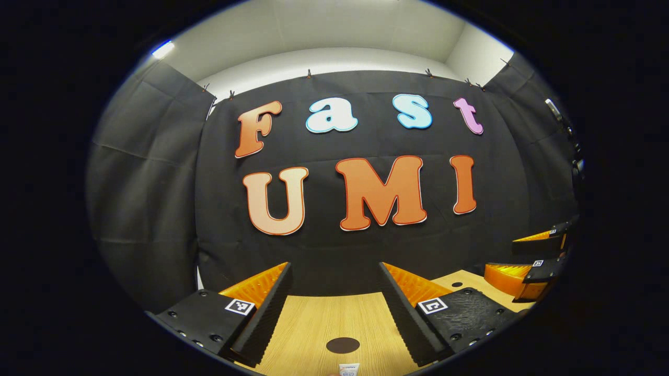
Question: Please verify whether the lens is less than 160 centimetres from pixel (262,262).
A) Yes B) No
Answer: A)

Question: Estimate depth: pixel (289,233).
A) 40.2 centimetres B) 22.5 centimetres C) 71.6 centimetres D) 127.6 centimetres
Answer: C)

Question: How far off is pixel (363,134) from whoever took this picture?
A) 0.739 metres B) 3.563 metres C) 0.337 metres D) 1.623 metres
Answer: A)

